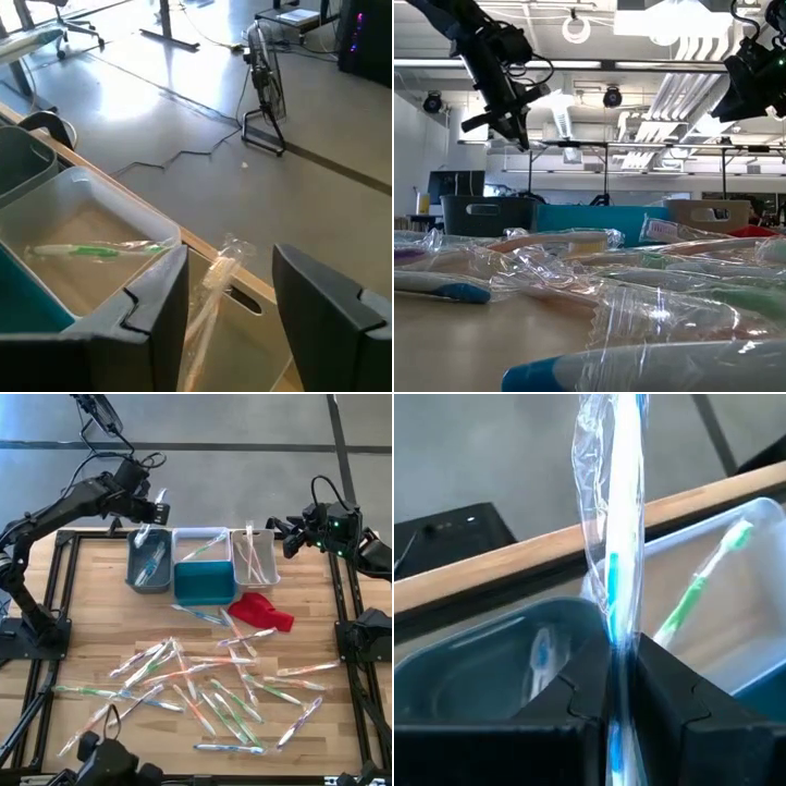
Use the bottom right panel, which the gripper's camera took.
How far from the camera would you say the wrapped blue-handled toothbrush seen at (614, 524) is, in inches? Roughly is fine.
3
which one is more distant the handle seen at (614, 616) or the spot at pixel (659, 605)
spot at pixel (659, 605)
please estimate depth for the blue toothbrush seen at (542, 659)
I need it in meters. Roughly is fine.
0.26
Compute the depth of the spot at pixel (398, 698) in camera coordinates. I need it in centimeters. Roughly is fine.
19
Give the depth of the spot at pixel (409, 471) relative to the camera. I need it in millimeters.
1124
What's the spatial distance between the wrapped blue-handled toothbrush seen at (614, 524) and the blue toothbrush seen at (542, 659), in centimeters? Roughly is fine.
19
